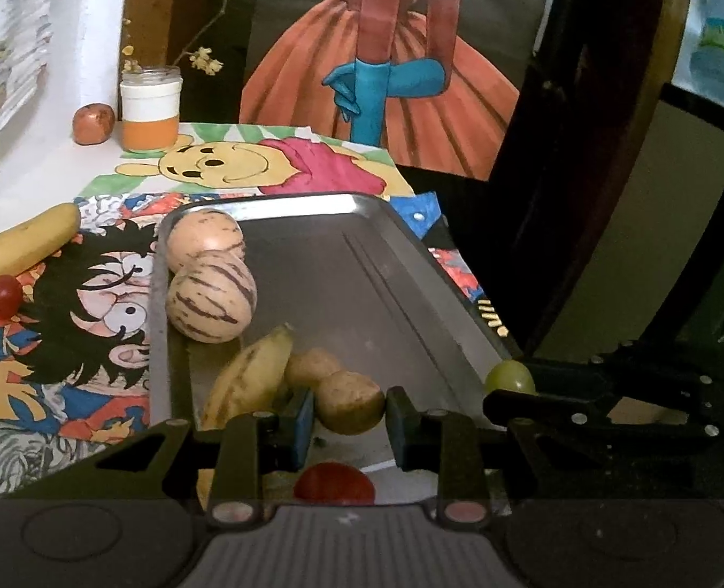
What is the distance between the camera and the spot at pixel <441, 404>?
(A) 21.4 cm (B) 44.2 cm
(A) 21.4 cm
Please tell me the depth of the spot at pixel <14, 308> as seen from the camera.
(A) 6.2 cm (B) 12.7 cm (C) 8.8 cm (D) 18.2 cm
(D) 18.2 cm
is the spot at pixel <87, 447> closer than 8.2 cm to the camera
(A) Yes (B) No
(B) No
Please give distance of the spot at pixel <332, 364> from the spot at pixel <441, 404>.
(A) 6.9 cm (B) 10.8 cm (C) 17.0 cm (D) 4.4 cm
(A) 6.9 cm
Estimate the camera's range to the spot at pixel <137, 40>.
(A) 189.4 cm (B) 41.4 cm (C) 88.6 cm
(B) 41.4 cm
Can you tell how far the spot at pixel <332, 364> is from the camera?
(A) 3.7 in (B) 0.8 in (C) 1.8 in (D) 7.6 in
(D) 7.6 in
